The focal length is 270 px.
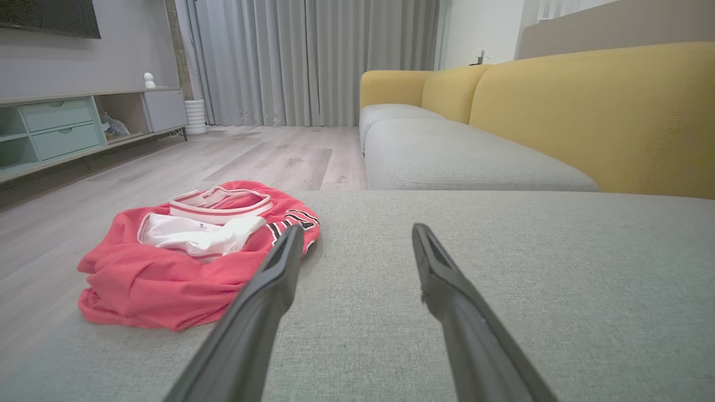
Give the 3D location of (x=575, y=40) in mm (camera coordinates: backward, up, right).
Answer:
(-1168, 777, 973)

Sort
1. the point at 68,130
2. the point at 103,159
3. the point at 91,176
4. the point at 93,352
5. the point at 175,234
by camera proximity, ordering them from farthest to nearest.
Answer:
1. the point at 103,159
2. the point at 91,176
3. the point at 68,130
4. the point at 175,234
5. the point at 93,352

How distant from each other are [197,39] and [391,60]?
2.425 meters

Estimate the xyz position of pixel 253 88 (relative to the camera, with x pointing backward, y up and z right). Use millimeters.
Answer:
(-3526, 1634, -1366)

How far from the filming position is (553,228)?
342mm

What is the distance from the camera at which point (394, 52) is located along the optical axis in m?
3.388

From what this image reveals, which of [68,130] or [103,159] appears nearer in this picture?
[68,130]

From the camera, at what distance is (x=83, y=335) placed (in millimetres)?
217

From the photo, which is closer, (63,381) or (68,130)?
(63,381)

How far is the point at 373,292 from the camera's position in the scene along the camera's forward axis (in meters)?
0.245

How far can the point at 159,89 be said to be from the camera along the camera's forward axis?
2239mm

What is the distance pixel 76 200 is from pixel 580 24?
8.445ft

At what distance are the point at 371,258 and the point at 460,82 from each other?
1.859 metres

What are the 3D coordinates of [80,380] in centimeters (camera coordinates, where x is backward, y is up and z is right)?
(-18.0, -11.9, -19.8)

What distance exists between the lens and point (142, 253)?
23.2 cm

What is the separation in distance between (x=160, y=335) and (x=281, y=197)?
0.764 ft

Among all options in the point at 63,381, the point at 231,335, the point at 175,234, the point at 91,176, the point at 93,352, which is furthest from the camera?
the point at 91,176

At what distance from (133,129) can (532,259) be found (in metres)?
2.886

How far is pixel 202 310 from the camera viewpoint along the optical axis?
21.7 centimetres

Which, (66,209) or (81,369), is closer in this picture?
(81,369)

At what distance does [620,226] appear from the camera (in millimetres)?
347

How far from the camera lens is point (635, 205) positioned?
424 mm

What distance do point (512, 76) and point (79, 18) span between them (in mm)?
2822
